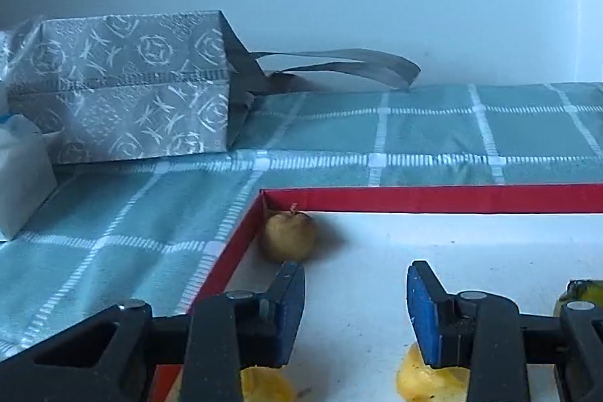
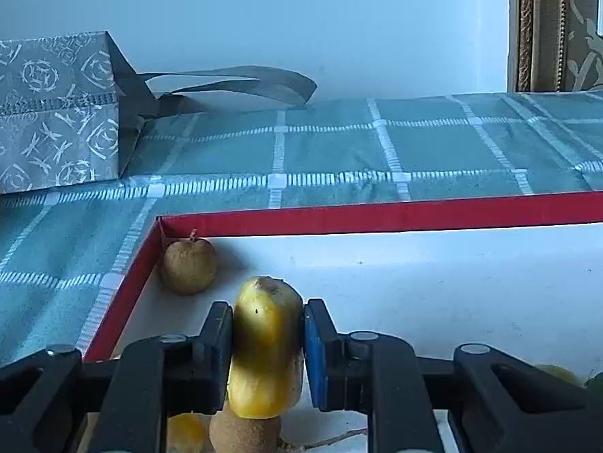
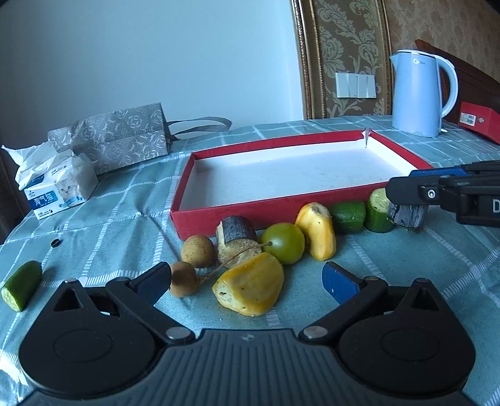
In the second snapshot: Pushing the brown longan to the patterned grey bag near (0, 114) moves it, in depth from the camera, farther
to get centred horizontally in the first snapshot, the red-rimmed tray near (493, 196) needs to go left.
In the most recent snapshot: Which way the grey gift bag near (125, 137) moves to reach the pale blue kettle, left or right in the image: right.
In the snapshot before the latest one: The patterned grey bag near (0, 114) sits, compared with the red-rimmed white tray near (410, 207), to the left in the photo.
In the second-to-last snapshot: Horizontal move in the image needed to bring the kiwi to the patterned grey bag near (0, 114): left.
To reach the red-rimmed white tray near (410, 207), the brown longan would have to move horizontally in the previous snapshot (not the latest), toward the right.
